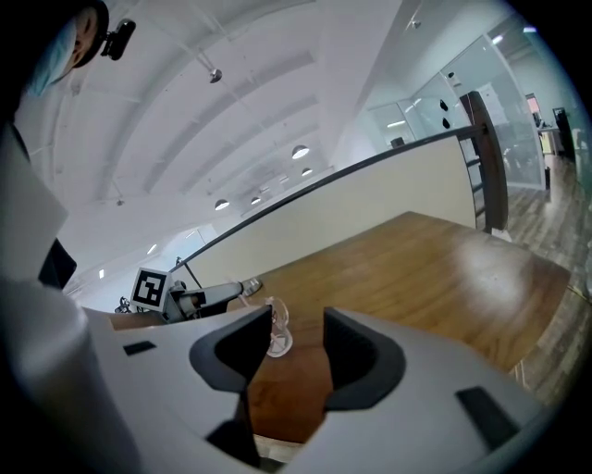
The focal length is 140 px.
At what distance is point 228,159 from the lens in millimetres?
3871

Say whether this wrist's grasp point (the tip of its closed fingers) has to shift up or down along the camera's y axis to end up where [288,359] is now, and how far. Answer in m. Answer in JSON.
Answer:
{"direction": "down", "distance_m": 0.171}

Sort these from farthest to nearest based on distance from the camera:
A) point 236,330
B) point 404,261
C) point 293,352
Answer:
1. point 404,261
2. point 293,352
3. point 236,330

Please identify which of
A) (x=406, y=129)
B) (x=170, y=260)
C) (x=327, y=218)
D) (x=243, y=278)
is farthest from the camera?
(x=170, y=260)

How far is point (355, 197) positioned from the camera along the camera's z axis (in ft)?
1.85

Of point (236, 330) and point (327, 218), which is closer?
point (236, 330)

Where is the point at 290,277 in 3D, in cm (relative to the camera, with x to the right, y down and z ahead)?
(-2.7, 15.4, 52.5)

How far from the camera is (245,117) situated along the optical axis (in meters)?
2.73

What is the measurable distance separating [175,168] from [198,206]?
179.6cm

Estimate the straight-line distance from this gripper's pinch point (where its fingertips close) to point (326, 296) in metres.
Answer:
0.26

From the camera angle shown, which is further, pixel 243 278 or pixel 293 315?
pixel 243 278

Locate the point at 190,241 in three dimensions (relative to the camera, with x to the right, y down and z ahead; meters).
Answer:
(-4.029, 0.141, 4.465)

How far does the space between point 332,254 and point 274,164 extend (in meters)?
5.74

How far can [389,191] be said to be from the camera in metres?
0.53

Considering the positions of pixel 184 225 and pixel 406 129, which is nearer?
pixel 406 129

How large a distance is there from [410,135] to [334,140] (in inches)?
89.19

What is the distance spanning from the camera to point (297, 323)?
0.29 meters

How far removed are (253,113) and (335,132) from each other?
2.39 m

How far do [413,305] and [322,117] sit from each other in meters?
5.08

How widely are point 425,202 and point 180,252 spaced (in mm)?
5966

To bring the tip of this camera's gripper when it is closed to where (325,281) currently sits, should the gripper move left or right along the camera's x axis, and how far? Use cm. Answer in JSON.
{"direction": "right", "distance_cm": 8.7}

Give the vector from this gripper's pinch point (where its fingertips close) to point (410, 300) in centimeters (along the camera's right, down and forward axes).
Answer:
(21.0, 6.1, 9.3)

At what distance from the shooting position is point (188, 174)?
3.43m

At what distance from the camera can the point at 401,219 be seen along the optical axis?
495mm

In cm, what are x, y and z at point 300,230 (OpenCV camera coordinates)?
(1.1, -3.3, 63.0)

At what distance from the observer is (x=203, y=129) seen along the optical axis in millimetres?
2432

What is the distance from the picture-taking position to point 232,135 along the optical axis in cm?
311.2
